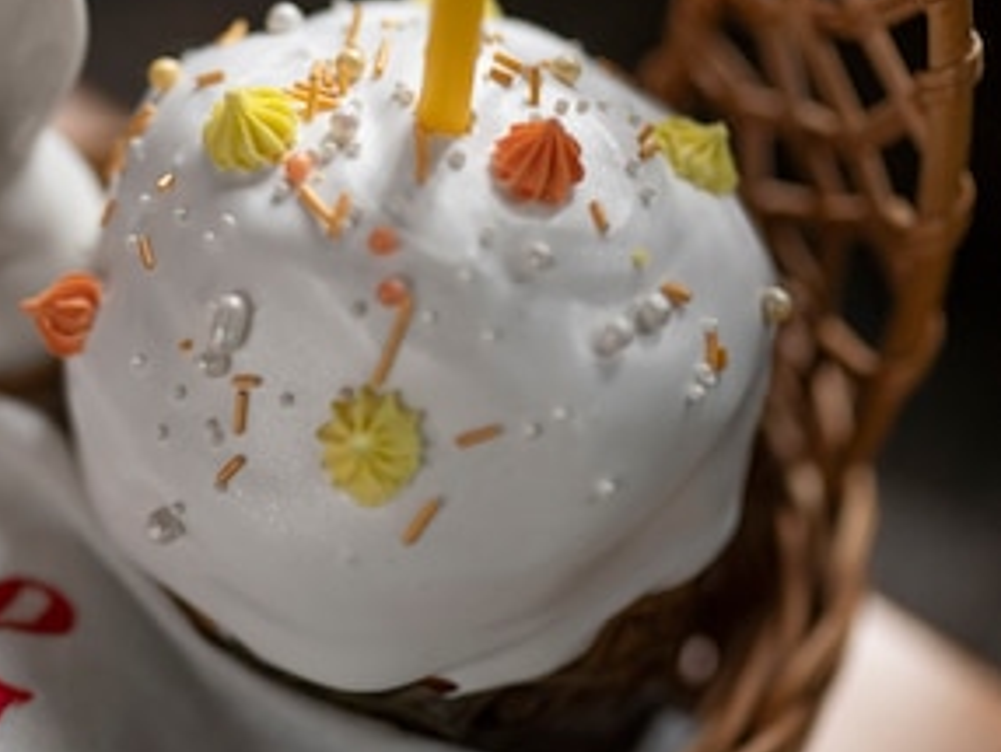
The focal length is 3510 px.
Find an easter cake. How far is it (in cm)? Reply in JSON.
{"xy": [418, 348], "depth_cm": 55.1}
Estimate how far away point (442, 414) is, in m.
0.552
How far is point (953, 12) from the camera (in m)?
0.561
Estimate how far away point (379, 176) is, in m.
0.559
